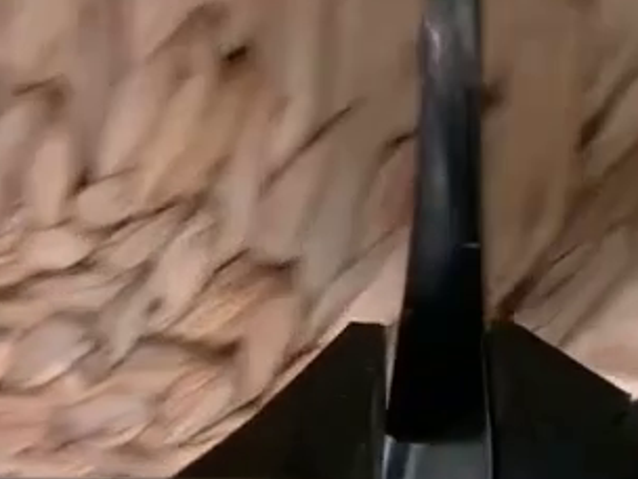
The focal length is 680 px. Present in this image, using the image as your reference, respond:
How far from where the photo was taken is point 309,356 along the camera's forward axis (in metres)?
0.133

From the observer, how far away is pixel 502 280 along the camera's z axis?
0.107 meters

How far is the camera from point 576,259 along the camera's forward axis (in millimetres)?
101

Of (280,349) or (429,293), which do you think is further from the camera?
(280,349)

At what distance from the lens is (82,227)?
0.459ft

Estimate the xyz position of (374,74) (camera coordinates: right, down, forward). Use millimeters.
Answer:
(8, -24, 100)

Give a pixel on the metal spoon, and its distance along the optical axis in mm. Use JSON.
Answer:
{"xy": [441, 154], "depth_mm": 98}

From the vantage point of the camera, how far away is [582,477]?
69 millimetres

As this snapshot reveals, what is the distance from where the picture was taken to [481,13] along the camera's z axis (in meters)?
0.089

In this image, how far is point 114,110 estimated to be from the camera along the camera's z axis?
122 mm

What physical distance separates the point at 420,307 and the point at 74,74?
7.3 cm

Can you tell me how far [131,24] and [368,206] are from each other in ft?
0.160

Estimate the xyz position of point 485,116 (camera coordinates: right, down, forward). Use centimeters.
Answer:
(2.4, -1.8, 9.6)

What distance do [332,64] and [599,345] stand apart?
0.064 m

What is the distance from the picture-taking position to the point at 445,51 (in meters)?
0.092

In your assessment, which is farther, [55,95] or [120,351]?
[120,351]

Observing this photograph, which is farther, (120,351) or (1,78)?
(120,351)
